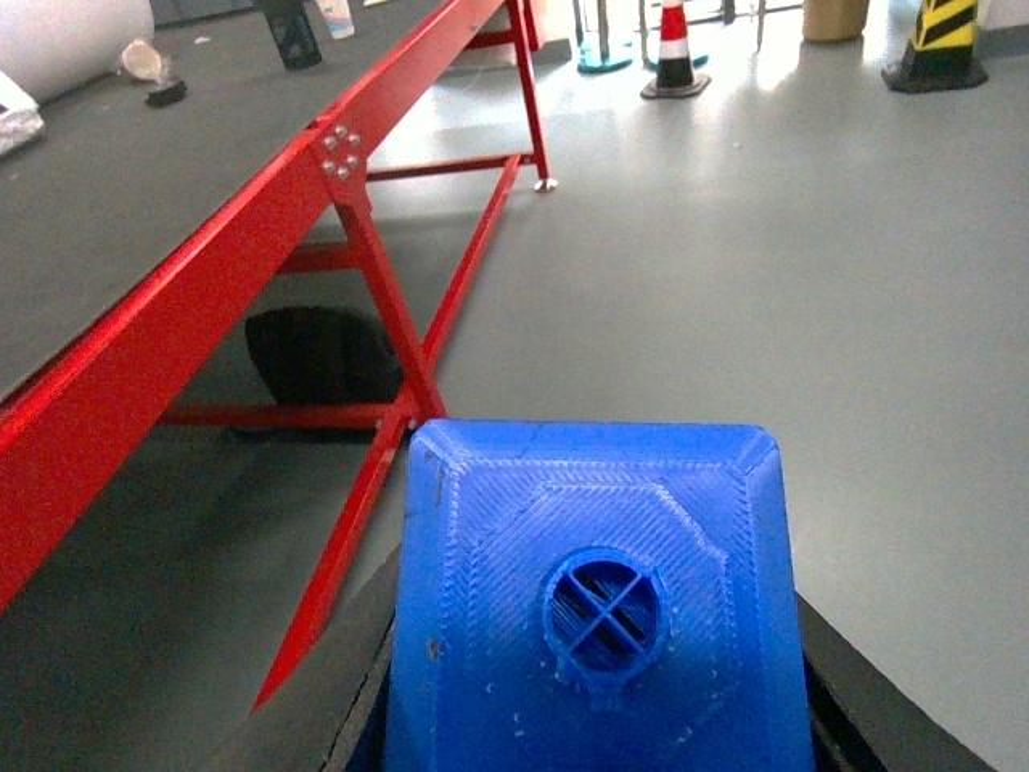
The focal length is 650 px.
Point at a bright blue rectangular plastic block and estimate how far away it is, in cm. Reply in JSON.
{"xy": [598, 607], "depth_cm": 6.5}
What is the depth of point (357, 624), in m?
0.073
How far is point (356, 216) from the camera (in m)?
1.095
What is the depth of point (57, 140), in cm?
121.5
